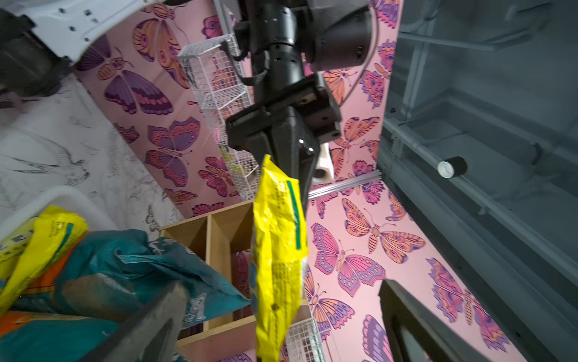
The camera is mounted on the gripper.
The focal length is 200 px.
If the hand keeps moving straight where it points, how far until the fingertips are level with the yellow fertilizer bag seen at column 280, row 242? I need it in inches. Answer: Roughly 1.5 in.
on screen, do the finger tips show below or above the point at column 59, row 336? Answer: In the photo, the finger tips are above the point at column 59, row 336.
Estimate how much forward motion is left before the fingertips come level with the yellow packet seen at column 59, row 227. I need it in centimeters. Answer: Estimated 10.3 cm.
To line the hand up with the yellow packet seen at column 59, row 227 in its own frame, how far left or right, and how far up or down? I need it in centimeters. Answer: Shift 23.5 cm to the left and 4.9 cm down.
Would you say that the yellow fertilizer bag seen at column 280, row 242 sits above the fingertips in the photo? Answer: Yes.
